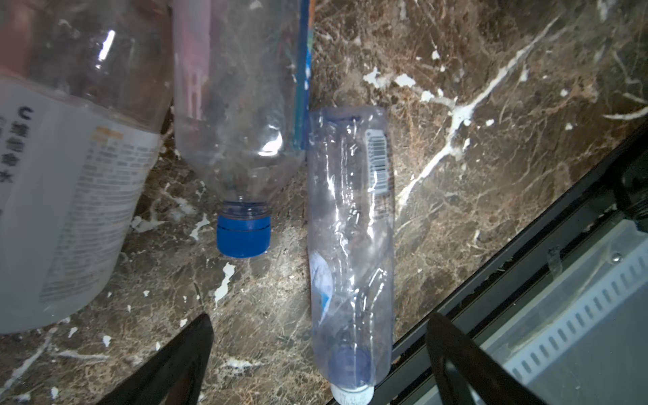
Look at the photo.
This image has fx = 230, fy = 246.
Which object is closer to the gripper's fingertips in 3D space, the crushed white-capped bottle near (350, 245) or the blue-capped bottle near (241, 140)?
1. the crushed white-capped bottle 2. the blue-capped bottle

1

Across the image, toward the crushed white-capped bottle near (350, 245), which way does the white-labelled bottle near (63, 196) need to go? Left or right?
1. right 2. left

1

